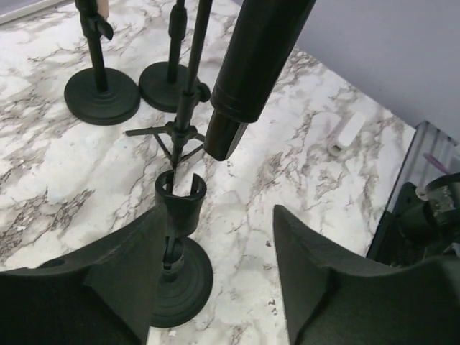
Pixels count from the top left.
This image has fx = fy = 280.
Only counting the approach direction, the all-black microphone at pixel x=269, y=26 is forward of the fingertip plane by 5 cm.
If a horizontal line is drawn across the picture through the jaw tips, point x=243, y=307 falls below it.
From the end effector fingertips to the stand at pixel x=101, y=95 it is 38 cm.
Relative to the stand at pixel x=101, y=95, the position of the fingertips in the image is lower.
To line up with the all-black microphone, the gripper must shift right.
